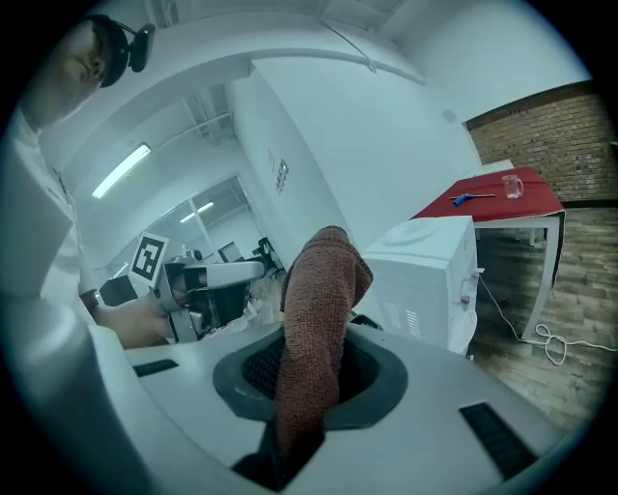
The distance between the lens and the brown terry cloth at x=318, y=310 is 3 in.
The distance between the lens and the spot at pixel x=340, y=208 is 26 in.
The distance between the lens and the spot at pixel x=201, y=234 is 85 in.
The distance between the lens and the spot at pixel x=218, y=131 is 75 in.
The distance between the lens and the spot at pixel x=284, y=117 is 24 in.
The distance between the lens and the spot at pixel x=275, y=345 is 3 in.
